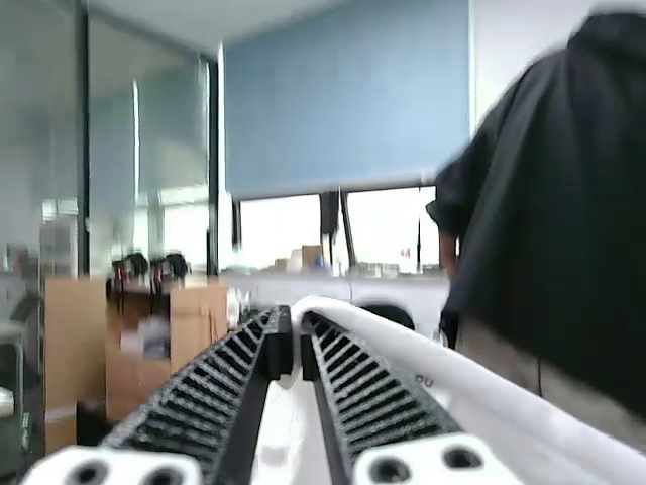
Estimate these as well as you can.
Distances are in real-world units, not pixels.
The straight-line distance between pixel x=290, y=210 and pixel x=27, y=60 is 173 cm.
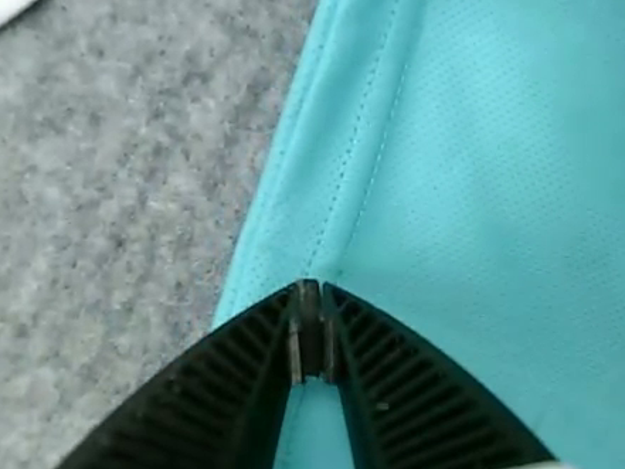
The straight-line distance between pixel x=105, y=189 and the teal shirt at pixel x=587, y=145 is 10 cm.
